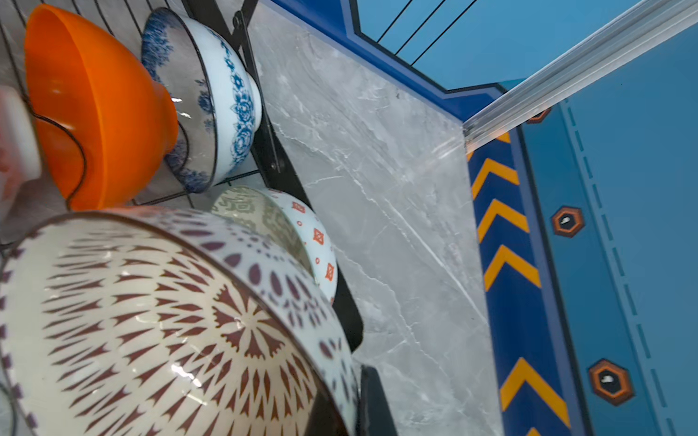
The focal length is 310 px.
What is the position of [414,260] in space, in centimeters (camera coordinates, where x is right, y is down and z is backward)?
(8.5, 5.1, -41.0)

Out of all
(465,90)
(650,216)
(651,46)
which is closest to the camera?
(650,216)

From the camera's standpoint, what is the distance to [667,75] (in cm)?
40.2

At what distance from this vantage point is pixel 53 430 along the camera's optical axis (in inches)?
4.23

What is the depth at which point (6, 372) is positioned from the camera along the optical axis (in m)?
0.099

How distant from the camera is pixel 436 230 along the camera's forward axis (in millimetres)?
452

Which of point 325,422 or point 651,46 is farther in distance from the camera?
point 651,46

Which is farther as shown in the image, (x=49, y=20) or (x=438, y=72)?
(x=438, y=72)

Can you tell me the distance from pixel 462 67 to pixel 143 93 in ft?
1.619

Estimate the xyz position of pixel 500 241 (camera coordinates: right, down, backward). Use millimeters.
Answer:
(263, 38, -549)

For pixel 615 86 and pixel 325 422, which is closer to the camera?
pixel 325 422

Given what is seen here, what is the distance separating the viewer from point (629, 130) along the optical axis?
42.5cm

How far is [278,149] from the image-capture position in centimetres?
26.3

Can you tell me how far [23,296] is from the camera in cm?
9.3

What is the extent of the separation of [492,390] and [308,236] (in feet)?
1.212

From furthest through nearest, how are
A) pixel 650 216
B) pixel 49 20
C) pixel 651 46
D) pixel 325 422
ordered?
pixel 651 46, pixel 650 216, pixel 49 20, pixel 325 422

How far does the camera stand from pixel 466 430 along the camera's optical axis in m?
0.375

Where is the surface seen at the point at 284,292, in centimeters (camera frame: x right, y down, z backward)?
(-1.5, 1.6, -7.2)

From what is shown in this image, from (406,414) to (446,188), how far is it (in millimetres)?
301

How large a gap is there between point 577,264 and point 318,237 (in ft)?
1.373

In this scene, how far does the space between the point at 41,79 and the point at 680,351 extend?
613mm

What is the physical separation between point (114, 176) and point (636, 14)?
2.039ft

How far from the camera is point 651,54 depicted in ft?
1.381
